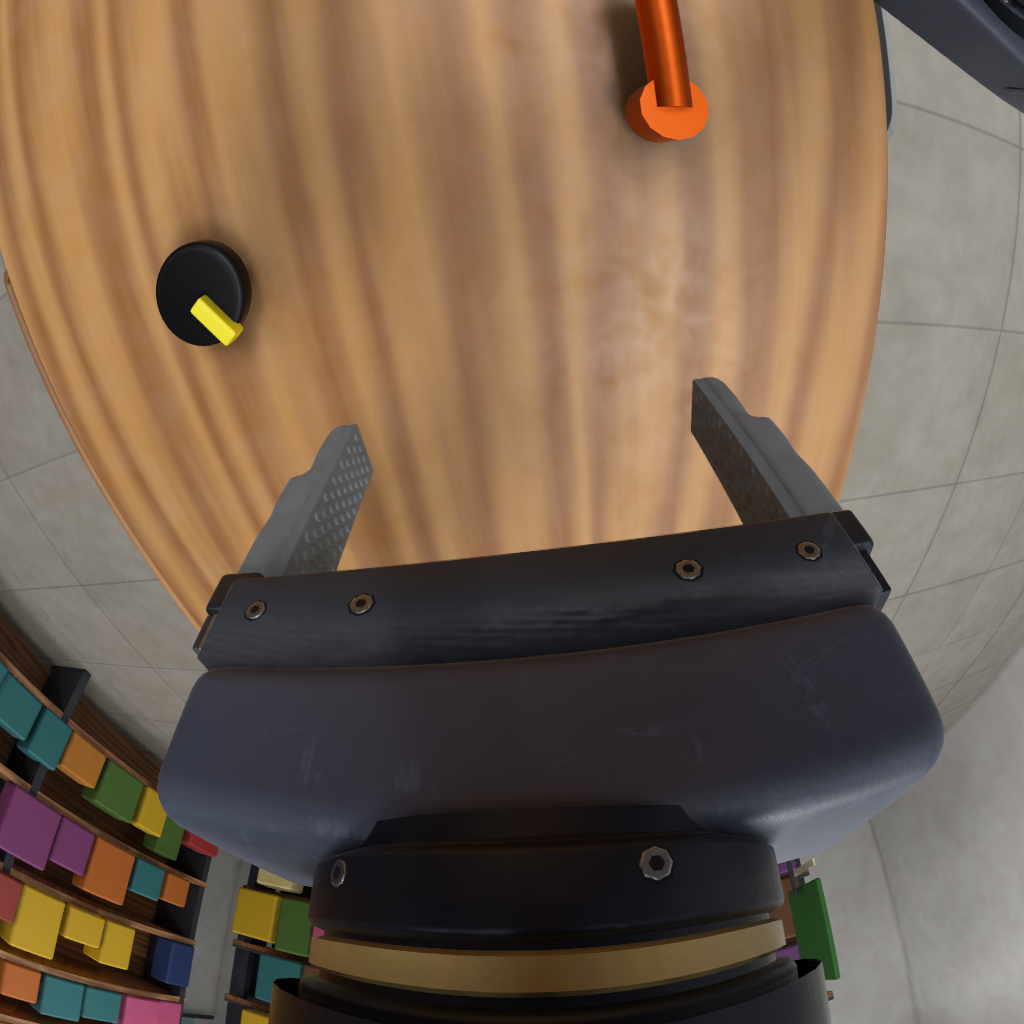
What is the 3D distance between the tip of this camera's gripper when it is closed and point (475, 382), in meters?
0.169

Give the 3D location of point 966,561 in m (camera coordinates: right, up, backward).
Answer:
(2.043, -0.223, -1.574)

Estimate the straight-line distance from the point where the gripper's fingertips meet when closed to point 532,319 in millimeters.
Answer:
158

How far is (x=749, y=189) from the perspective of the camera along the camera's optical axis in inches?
9.16

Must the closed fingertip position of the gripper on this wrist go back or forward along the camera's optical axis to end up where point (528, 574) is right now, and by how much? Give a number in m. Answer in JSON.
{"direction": "back", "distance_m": 0.086}

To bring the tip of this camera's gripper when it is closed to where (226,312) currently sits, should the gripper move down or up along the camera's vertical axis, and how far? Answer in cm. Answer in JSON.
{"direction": "up", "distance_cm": 8.9}

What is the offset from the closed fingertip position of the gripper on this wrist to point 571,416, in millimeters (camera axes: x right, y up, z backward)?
(36, 36, -172)

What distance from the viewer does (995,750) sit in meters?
2.238

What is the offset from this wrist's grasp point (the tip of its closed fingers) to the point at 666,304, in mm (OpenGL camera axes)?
(92, 101, -122)

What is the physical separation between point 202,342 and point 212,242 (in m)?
0.063

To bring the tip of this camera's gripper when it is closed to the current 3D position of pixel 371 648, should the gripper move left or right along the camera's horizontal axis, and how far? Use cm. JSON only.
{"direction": "left", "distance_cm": 2.5}

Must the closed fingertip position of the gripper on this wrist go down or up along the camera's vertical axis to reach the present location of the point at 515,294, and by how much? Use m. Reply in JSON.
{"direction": "up", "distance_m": 0.102}

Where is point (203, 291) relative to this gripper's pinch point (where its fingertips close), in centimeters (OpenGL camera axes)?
(-18.8, 10.2, -7.5)

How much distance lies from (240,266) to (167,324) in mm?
65

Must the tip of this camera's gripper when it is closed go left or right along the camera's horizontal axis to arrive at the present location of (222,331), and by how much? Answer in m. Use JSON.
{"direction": "left", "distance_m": 0.175}

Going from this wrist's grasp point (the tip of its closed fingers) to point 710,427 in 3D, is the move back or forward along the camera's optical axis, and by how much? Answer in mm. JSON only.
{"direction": "back", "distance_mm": 22}

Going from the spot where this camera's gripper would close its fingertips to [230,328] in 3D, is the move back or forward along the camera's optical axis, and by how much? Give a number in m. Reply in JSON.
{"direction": "forward", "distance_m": 0.085}

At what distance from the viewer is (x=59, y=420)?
1.143 m

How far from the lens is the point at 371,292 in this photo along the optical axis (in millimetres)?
278

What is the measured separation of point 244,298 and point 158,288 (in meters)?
0.063
